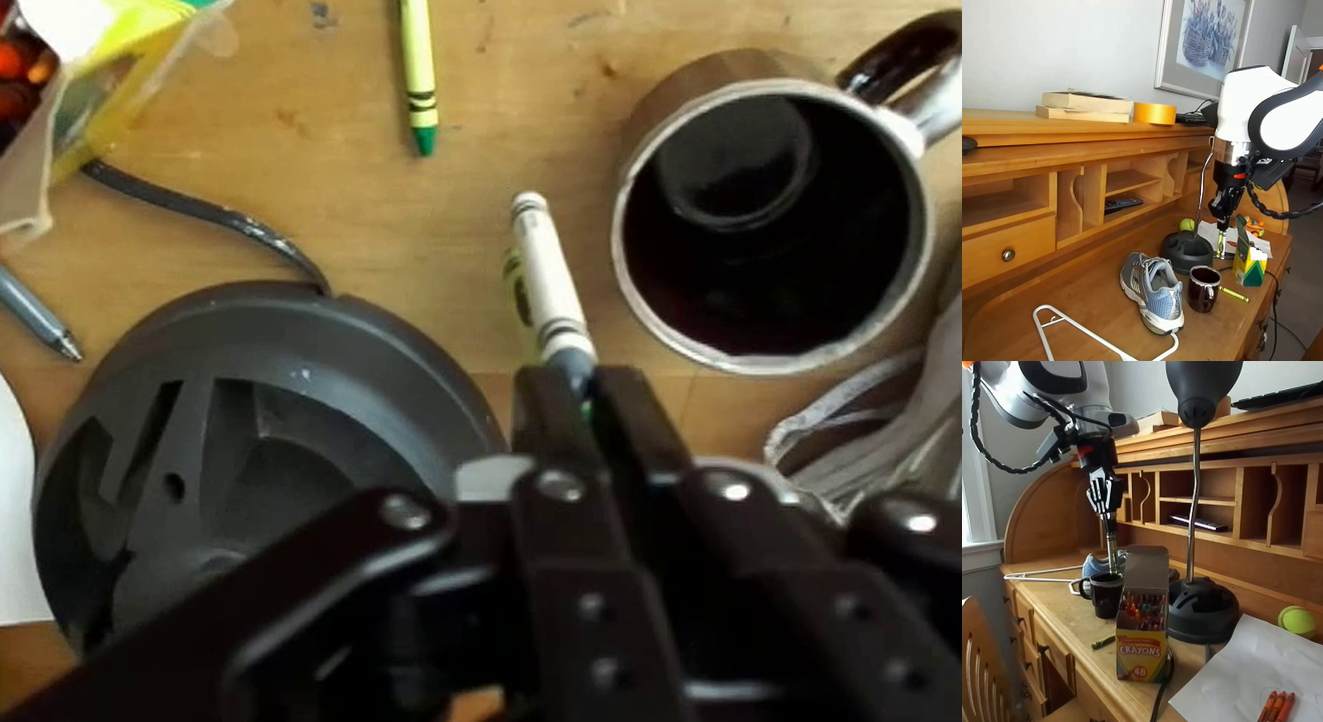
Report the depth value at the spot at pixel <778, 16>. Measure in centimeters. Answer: 33 cm.
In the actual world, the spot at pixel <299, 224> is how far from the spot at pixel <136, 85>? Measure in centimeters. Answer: 8 cm.
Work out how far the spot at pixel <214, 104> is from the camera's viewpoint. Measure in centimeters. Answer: 36 cm.
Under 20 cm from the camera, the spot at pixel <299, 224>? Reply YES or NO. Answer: NO.
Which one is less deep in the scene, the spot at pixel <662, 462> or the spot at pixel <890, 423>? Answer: The spot at pixel <662, 462>.
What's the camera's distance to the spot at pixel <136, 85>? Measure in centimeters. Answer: 32 cm.
